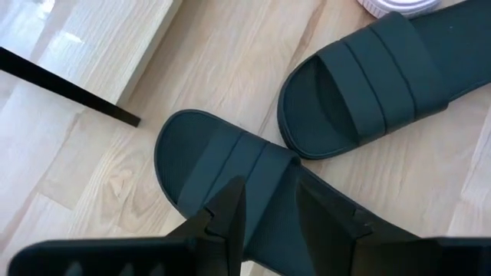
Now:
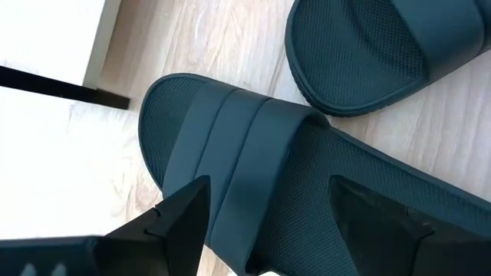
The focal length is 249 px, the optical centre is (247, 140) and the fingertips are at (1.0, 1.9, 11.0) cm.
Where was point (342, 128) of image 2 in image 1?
[308, 167]
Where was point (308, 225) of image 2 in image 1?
[283, 235]
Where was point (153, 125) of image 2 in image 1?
[170, 148]
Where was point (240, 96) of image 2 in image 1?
[248, 139]
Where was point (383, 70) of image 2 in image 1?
[334, 134]
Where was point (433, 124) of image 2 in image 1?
[358, 172]
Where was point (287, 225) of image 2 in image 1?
[271, 234]
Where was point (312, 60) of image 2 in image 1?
[294, 120]
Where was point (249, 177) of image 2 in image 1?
[252, 197]
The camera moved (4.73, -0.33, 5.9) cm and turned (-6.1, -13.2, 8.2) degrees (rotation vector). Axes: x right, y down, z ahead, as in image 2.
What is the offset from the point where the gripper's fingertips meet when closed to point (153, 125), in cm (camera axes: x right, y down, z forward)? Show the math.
In image 1: (170, 148)
Lens distortion: small
Without the rotation = (170, 148) rotated by (6.1, 13.2, -8.2) degrees = (229, 128)
Shift in x = 229 - 153 = 76 px
Pixels from centre = 229 - 247 = -18 px
Depth = (focal length · move right - pixels from centre · move ahead) / shift = (249 · 4.73 - (-18) · 5.9) / 76 = (1177.77 - (-106.2)) / 76 = 1283.97 / 76 = 16.9 cm
Right of the camera = (x - centre x) · depth / focal length = (153 - 247) · 16.9 / 249 = -6.4 cm
Down from the camera = (y - centre y) · depth / focal length = (125 - 140) · 16.9 / 249 = -1.0 cm
Offset = (right, down, depth) - fingertips = (-6.4, -1.0, 16.9) - (1.0, 1.9, 11.0) = (-7.4, -2.9, 5.9) cm
Between the fingers? no
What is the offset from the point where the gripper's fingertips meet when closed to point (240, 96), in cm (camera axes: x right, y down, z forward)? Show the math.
In image 1: (248, 139)
Lens distortion: small
Without the rotation = (248, 139) rotated by (6.1, 13.2, -8.2) degrees = (304, 108)
Shift in x = 304 - 240 = 64 px
Pixels from centre = 304 - 247 = 57 px
Depth = (focal length · move right - pixels from centre · move ahead) / shift = (249 · 4.73 - 57 · 5.9) / 64 = (1177.77 - 336.3) / 64 = 841.47 / 64 = 13.1 cm
Right of the camera = (x - centre x) · depth / focal length = (240 - 247) · 13.1 / 249 = -0.4 cm
Down from the camera = (y - centre y) · depth / focal length = (96 - 140) · 13.1 / 249 = -2.3 cm
Offset = (right, down, depth) - fingertips = (-0.4, -2.3, 13.1) - (1.0, 1.9, 11.0) = (-1.4, -4.2, 2.1) cm
Between the fingers? no
